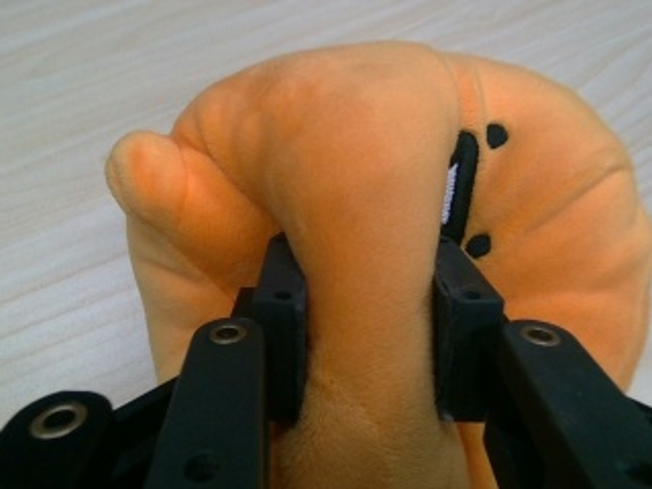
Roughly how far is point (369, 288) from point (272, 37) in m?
0.190

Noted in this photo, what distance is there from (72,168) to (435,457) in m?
0.188

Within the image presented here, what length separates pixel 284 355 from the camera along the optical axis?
0.077 m

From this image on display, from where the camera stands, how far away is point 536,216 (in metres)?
0.113

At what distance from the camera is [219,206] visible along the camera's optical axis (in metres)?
0.104

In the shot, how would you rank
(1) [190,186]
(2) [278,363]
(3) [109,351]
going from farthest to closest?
(3) [109,351], (1) [190,186], (2) [278,363]

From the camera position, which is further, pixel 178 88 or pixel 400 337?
pixel 178 88

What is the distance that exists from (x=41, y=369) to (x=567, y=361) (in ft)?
0.546

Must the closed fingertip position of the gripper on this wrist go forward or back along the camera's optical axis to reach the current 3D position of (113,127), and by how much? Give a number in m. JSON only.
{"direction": "forward", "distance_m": 0.089}

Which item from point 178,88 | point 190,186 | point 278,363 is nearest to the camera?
point 278,363

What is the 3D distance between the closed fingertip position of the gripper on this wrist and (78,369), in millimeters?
112

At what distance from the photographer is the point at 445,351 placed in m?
0.078

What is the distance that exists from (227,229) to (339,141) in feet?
0.121

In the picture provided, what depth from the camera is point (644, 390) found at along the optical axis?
5.92 inches

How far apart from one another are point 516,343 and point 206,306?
78mm

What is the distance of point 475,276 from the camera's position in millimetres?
84

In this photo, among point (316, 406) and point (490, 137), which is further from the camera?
point (490, 137)

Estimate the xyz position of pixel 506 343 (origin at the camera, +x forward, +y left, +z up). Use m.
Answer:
(0.069, -0.028, -0.015)

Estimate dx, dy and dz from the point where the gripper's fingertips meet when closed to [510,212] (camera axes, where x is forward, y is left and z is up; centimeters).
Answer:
(0.1, -3.9, 1.6)

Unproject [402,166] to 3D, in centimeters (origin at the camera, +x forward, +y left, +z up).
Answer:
(8.3, -1.4, 1.5)

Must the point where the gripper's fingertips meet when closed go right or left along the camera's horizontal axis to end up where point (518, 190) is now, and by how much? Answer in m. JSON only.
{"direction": "right", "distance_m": 0.040}

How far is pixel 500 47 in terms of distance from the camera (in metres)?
0.223

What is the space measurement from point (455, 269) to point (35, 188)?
18.4cm

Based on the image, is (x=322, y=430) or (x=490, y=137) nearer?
(x=322, y=430)

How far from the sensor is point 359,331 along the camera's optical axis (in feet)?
0.266

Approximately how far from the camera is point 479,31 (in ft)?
0.750

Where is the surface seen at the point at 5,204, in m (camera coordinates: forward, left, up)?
(0.185, 0.137, 0.017)
